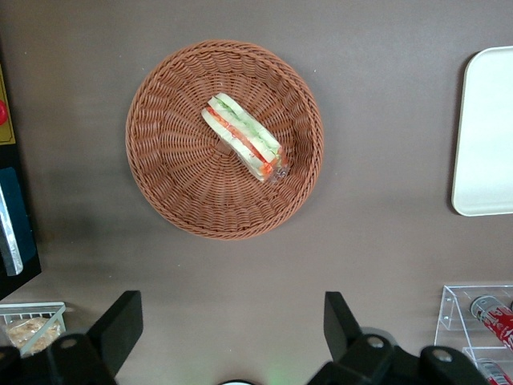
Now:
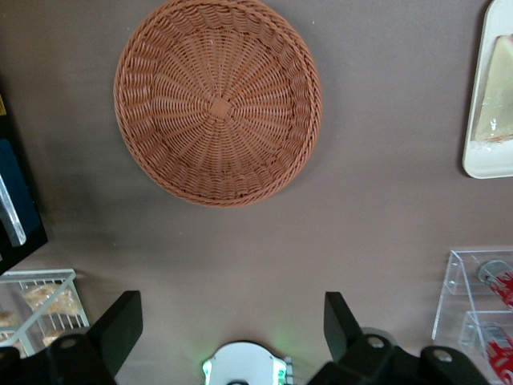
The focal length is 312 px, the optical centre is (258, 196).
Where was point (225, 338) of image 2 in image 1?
[218, 378]
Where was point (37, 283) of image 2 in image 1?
[23, 317]
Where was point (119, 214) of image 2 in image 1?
[118, 245]
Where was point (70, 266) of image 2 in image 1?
[61, 299]
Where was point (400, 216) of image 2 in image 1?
[395, 251]
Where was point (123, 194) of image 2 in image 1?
[124, 225]
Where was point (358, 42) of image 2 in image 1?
[355, 90]
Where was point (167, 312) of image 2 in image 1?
[159, 349]
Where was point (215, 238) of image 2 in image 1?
[213, 271]
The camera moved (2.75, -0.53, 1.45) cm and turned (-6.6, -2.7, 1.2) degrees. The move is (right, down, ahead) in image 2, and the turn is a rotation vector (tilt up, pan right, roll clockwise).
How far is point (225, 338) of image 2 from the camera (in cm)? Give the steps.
In image 1: (218, 378)
Lens distortion: small
Corrected for the turn = (218, 378) rotated by (6.6, 2.7, -1.2) degrees = (238, 333)
Disparity in x = 238 - 225 = 13 px
Pixels from centre = 238 - 258 = -20 px
Depth = (focal length · move right - pixels from centre · move ahead) / disparity = (312 · 2.75 - (-20) · 1.45) / 13 = (858 - (-29)) / 13 = 887 / 13 = 68.2 cm
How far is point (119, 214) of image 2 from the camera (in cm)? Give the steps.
In image 1: (118, 245)
Lens distortion: small
Corrected for the turn = (118, 245) rotated by (6.6, 2.7, -1.2) degrees = (137, 211)
Disparity in x = 137 - 119 = 18 px
Pixels from centre = 137 - 258 = -121 px
Depth = (focal length · move right - pixels from centre · move ahead) / disparity = (312 · 2.75 - (-121) · 1.45) / 18 = (858 - (-175.45)) / 18 = 1033.45 / 18 = 57.4 cm
